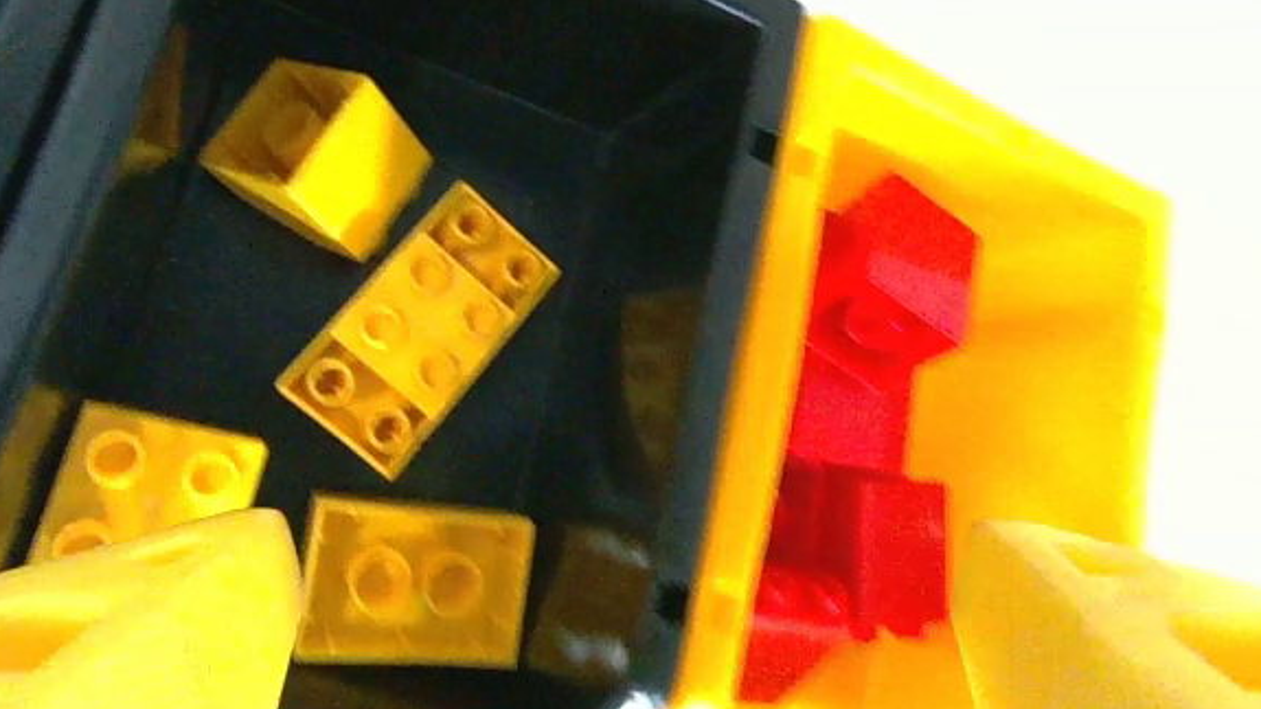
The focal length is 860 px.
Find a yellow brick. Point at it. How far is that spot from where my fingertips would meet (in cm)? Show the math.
Where the fingertips would meet: at (626, 560), depth ≈ 9.5 cm
Yellow brick: at (413, 582), depth ≈ 18.4 cm
Forward = object depth − fingertip depth = 18.4 − 9.5 = 8.9 cm
Right of the fingertips ≈ -4.5 cm
Down from the fingertips ≈ 3.3 cm
Straight-line distance = √(forward² + right² + down²) = √(8.9² + (-4.5)² + 3.3²) = 10.5 cm
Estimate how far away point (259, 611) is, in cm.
8.7
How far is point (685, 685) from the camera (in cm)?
15.0
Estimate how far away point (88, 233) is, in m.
0.12
